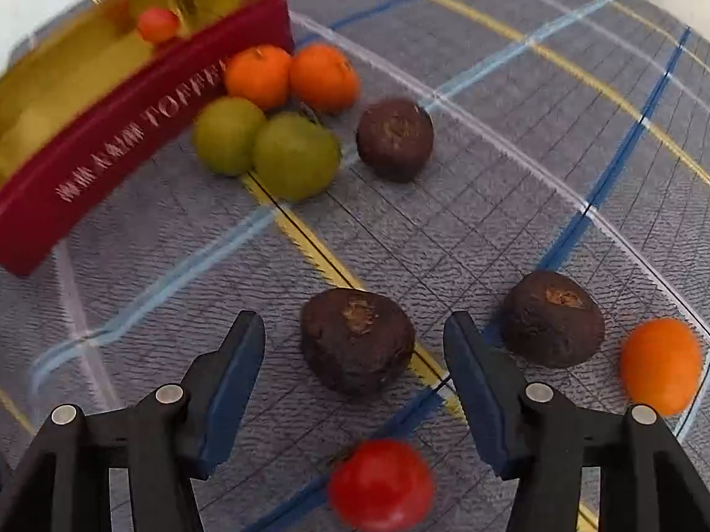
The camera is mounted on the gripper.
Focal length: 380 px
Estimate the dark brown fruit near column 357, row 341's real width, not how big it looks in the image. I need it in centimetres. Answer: My estimate is 3.6 centimetres.
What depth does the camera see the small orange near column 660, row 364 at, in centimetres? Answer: Approximately 9.6 centimetres.
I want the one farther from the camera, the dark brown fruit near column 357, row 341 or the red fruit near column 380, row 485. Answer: The dark brown fruit is deeper.
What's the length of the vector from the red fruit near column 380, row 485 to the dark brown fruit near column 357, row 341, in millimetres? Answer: Roughly 43 millimetres in a straight line.
